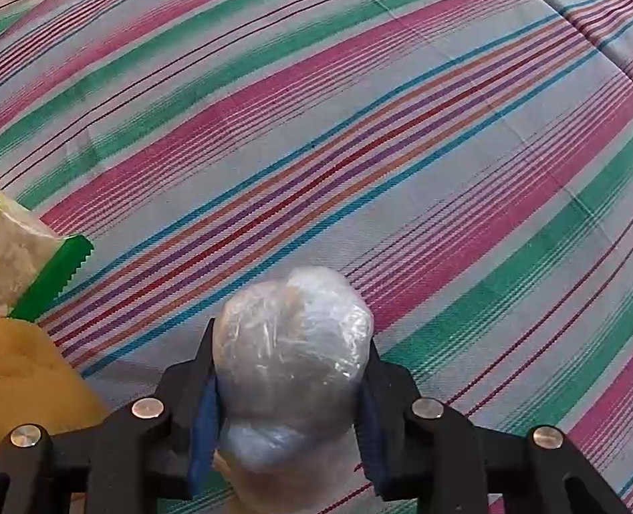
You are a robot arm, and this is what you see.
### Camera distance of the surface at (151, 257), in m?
0.14 meters

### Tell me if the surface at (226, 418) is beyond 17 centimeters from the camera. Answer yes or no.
no

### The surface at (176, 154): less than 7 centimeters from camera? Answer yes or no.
no

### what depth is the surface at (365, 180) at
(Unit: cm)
14 centimeters

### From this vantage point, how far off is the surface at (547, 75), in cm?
16 centimeters

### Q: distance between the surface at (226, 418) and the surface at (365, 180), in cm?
9 centimeters

